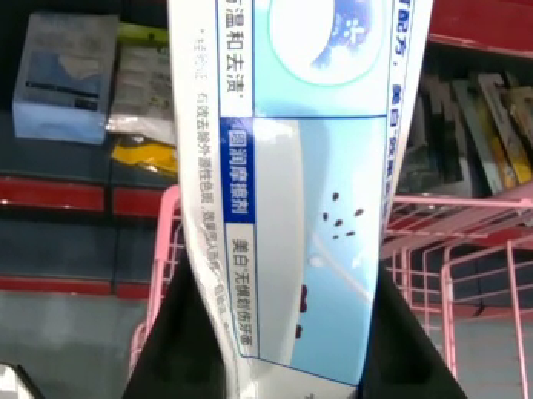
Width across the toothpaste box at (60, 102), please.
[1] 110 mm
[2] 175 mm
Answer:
1
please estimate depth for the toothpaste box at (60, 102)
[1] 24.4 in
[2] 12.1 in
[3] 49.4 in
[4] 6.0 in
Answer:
1
